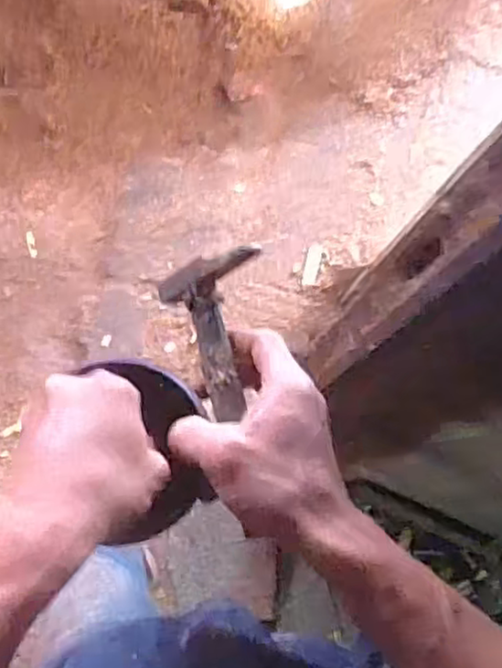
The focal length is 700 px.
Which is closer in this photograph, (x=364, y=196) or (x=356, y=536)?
(x=356, y=536)

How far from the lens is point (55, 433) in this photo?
13.11 inches

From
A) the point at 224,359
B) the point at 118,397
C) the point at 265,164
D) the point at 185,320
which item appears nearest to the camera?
the point at 118,397

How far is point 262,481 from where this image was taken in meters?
0.356

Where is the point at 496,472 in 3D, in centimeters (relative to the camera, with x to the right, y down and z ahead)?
(44.5, 25.5, 128.1)

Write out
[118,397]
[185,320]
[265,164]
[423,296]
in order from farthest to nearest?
[265,164] → [185,320] → [423,296] → [118,397]

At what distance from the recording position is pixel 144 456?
346mm

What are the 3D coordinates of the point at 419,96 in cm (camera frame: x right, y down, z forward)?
(38.5, -54.5, 171.3)

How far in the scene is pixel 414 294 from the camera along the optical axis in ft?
1.874

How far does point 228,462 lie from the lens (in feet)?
1.180

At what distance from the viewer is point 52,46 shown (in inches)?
65.79

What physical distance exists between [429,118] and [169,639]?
1.480m

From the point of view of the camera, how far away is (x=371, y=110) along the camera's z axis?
1703 mm

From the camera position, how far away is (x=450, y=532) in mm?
1264

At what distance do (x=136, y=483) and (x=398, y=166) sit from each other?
145.6 cm

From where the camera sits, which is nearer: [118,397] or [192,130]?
[118,397]

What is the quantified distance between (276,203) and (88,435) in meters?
1.335

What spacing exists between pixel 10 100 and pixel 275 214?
0.662 meters

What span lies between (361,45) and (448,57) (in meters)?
0.203

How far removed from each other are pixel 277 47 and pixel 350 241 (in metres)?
0.524

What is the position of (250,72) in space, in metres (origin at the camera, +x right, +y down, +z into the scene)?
(-0.007, -0.607, 1.705)

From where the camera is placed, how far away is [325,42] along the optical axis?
5.775 ft

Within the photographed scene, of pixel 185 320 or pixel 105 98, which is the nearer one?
pixel 185 320
